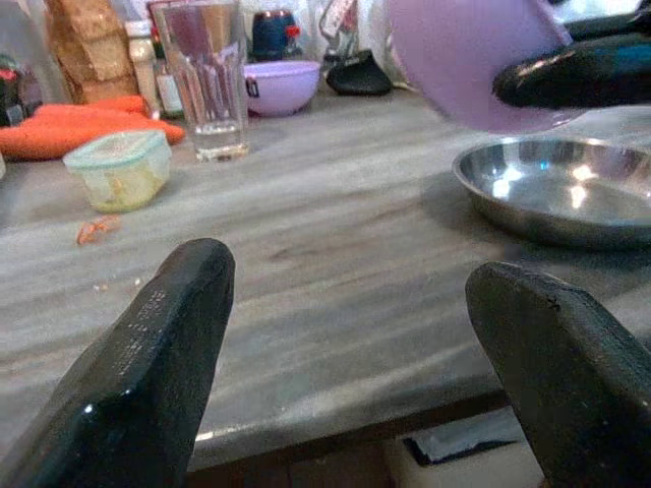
Work out how far the surface at (292, 216) is from the camera's viewpoint. Tell me briefly. Maybe 309 millimetres.
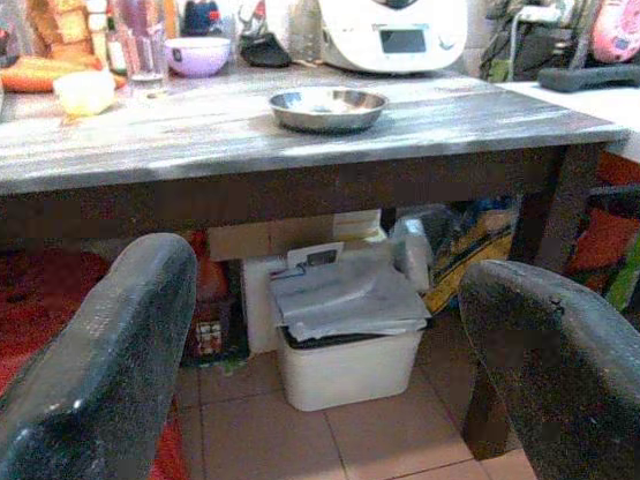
Work out how far the surface at (175, 265) is from the camera's viewpoint. Tell me briefly. Maybe 87 millimetres.
